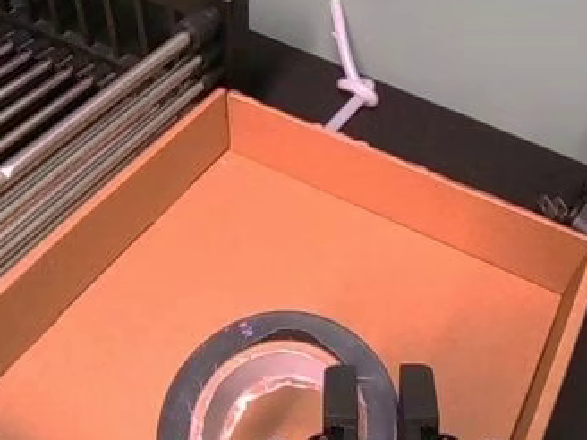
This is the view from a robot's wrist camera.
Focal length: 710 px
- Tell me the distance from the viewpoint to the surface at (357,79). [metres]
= 0.416
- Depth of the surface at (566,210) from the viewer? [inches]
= 13.1
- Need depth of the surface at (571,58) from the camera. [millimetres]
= 355
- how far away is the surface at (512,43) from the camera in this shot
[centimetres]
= 36.9
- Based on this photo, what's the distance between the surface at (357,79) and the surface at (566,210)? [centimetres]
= 14.9
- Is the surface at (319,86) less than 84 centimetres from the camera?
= yes
